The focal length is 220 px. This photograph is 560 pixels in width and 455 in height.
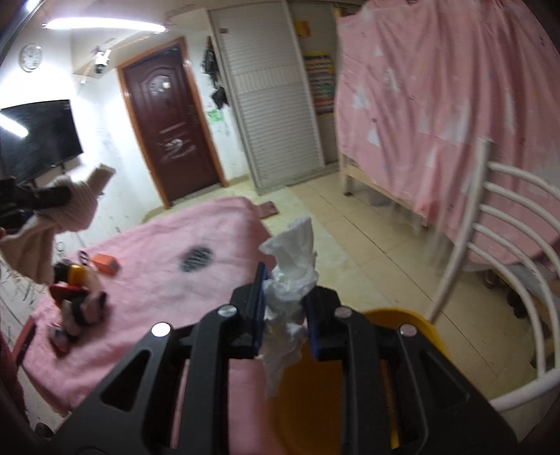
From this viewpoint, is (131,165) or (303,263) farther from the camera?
(131,165)

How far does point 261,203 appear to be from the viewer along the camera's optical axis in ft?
6.82

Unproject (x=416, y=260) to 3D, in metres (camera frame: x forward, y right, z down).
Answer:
(1.058, 0.762, 0.230)

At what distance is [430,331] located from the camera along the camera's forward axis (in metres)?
0.21

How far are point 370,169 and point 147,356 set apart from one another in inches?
59.62

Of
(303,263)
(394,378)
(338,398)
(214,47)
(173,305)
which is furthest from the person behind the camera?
(214,47)

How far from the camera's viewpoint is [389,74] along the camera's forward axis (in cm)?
93.6

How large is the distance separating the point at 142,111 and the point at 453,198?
3.04 meters

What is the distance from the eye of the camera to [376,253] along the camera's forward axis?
120.2cm

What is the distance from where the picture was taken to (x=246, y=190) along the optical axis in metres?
2.39

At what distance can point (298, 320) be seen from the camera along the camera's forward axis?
0.10 m

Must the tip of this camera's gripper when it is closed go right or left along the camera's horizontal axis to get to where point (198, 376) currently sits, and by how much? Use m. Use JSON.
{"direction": "left", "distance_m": 0.025}

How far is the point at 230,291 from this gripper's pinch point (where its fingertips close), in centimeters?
10.5

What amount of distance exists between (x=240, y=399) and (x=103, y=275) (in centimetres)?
33.7

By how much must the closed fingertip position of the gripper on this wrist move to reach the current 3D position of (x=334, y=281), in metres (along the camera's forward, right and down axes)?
(0.986, 0.270, 0.291)

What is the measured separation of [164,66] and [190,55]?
37.1cm

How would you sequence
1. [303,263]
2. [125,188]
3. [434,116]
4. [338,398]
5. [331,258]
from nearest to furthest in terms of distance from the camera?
[303,263]
[338,398]
[434,116]
[331,258]
[125,188]

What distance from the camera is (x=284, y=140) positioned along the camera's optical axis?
2028 mm

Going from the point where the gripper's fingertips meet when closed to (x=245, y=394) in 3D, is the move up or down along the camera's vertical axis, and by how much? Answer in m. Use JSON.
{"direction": "down", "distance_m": 0.093}

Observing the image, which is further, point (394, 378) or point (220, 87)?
point (220, 87)

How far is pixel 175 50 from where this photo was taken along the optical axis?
5.715ft

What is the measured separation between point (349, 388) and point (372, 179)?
149.1 centimetres

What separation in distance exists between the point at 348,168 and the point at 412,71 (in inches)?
37.77

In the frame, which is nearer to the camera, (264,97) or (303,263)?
(303,263)

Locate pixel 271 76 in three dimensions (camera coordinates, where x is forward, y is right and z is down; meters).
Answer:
(1.686, -0.113, -1.348)

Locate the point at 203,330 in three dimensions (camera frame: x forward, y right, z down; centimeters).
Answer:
(6.5, -2.8, 3.8)

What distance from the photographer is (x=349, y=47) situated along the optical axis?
1132 mm
